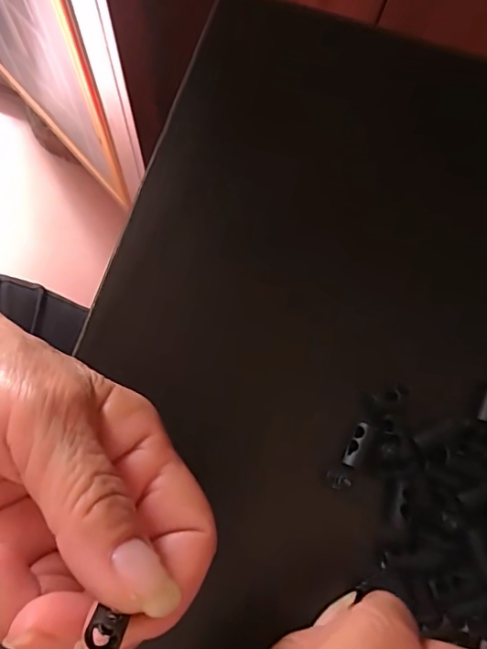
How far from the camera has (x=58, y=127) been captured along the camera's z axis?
0.87 metres

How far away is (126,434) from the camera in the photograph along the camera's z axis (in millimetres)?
162

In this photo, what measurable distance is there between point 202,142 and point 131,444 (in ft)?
0.85

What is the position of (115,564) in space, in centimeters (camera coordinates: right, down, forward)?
(-3.3, 6.0, 13.1)

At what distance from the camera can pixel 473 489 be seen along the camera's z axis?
205 mm

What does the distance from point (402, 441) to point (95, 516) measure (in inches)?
4.85

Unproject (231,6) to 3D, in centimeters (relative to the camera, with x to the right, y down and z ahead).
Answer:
(-0.7, -16.6, 26.4)

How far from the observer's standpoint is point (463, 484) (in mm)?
207

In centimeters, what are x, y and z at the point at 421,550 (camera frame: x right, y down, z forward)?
(6.6, 8.4, 20.0)

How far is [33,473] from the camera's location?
0.448ft

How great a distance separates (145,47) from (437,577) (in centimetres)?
55.0

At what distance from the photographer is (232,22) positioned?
10.77 inches

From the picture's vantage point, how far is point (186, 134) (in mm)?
362

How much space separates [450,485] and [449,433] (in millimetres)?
20

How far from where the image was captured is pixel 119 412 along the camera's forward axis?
164mm

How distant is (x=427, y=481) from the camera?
0.21 m
